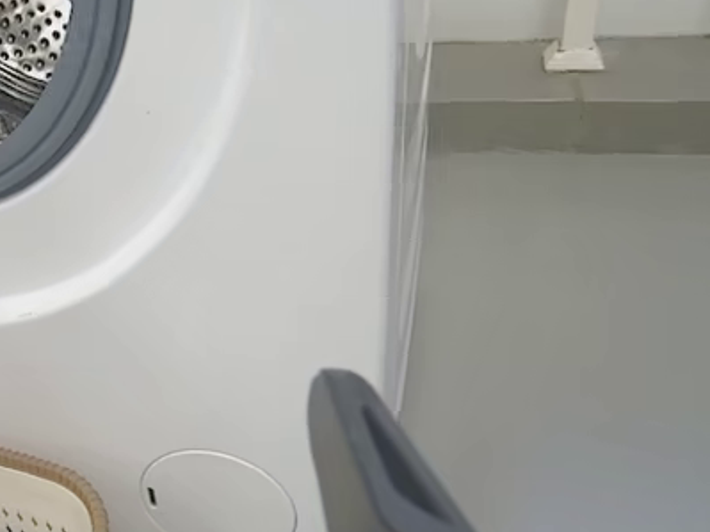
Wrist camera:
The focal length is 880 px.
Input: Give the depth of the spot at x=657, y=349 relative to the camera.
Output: about 34.4 in
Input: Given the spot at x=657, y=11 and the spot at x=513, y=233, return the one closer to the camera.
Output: the spot at x=513, y=233
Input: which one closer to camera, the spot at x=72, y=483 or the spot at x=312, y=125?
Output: the spot at x=312, y=125
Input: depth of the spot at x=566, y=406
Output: about 31.7 in
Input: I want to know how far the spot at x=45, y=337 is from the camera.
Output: about 20.5 in
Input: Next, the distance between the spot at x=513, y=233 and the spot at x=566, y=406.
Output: about 11.1 in
